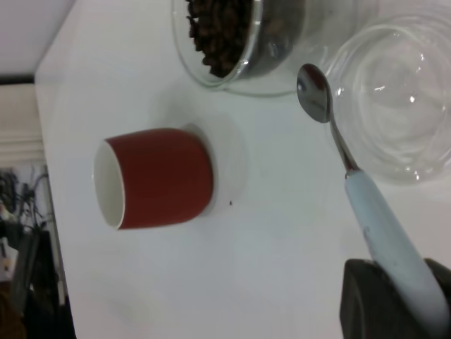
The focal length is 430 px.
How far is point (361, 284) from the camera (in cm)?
10.7
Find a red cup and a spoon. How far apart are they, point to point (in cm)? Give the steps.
Red cup: at (153, 174), depth ≈ 35.6 cm
Spoon: at (392, 250), depth ≈ 11.2 cm
Difference in the image plane ≈ 10.3 cm
Depth difference = 35.6 - 11.2 = 24.4 cm
Distance = sqrt(difference in the image plane^2 + depth difference^2) = sqrt(10.3^2 + 24.4^2) = 26.5 cm
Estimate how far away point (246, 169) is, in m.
0.35
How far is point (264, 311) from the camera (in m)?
0.36
